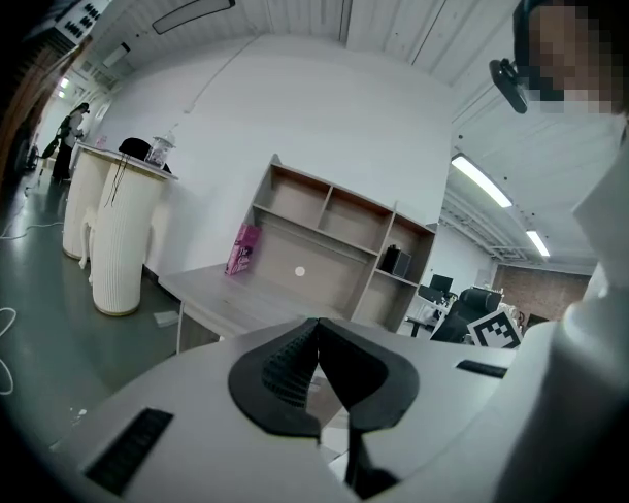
From where the picture was taken, the point at [312, 194] is about 0.775 m away.
From where the picture was taken, the point at [447, 290] is about 2.470 m away.
From where the picture was taken, the point at [254, 243] is about 0.769 m away.
From where the picture was taken, the point at [177, 188] is about 0.781 m away.
From where the picture was taken, the point at [418, 181] is about 0.764 m away.
From where the picture was taken, the point at [457, 249] is about 3.283 m away.
The scene depth at the point at [379, 282] is 0.789 m.
